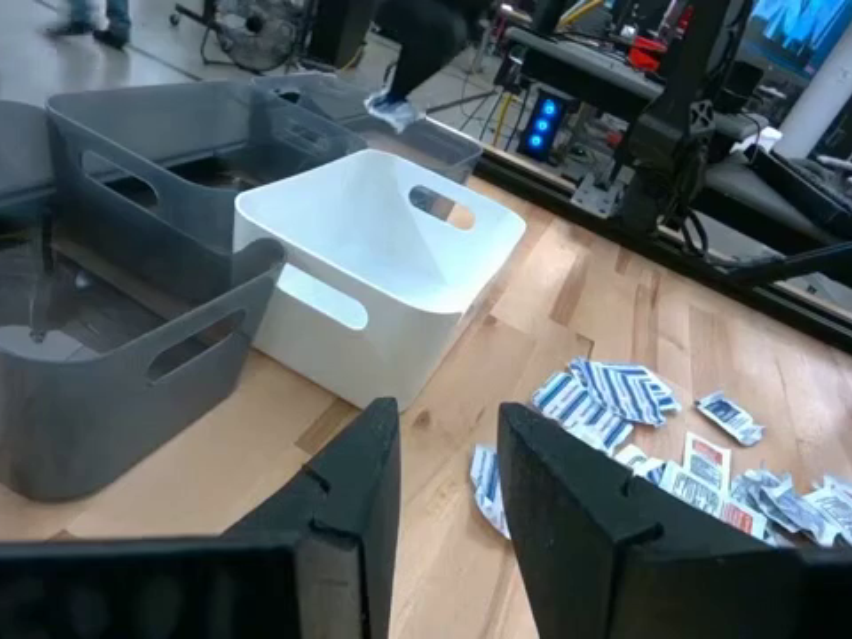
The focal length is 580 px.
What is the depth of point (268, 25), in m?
4.054
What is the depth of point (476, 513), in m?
0.299
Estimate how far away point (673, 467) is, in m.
0.361
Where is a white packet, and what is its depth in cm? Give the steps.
Pixel: (707, 458)
Edges: (683, 452), (728, 472)
Size in the image = √((728 - 683)² + (472 - 452)²) = 49 px
Real size ≈ 3.4 cm
Depth = focal length × real size / size in the image = 580 × 3.4 / 49 = 40.2 cm
